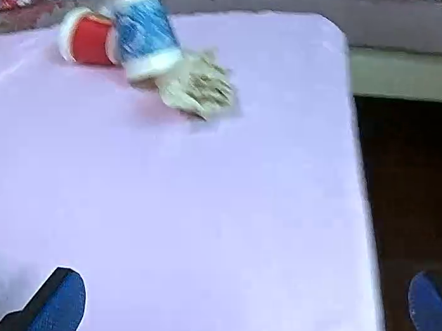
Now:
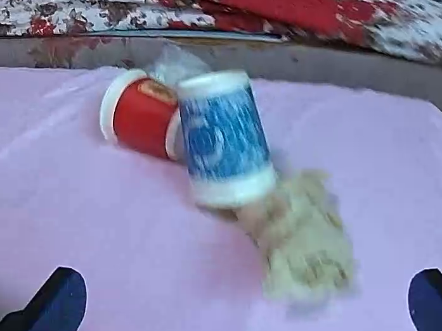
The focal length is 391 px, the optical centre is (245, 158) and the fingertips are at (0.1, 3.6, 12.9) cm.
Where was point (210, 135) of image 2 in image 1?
[133, 27]
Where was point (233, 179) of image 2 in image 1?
[150, 55]
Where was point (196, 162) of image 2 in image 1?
[125, 48]
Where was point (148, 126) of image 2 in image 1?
[94, 40]
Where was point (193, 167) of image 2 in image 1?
[124, 54]
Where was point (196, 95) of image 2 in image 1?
[121, 2]
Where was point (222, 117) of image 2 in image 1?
[140, 15]
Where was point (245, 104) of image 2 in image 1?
[156, 7]
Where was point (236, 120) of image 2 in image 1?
[151, 17]
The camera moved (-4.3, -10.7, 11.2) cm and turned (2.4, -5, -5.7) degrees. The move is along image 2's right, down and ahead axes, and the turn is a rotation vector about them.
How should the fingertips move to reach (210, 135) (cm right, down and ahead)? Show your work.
In image 1: (133, 27)
Lens distortion: too large to triangulate
Depth by eye ≈ 26.5 cm
Right of the camera = (x - centre x) * depth / focal length = (210 - 245) * 26.5 / 391 = -2.4 cm
Down from the camera = (y - centre y) * depth / focal length = (135 - 158) * 26.5 / 391 = -1.6 cm
From the fingertips = (right, down, depth) - fingertips = (-2.4, -1.6, 26.5) - (0.1, 3.6, 12.9) = (-2.5, -5.2, 13.6) cm
Between the fingers? no
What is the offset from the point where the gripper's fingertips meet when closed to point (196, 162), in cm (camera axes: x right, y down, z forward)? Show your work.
In image 1: (125, 48)
Lens distortion: too large to triangulate
Depth by eye ≈ 27.6 cm
Right of the camera = (x - centre x) * depth / focal length = (196 - 245) * 27.6 / 391 = -3.5 cm
Down from the camera = (y - centre y) * depth / focal length = (162 - 158) * 27.6 / 391 = 0.3 cm
From the fingertips = (right, down, depth) - fingertips = (-3.5, 0.3, 27.6) - (0.1, 3.6, 12.9) = (-3.6, -3.3, 14.7) cm
Between the fingers? no
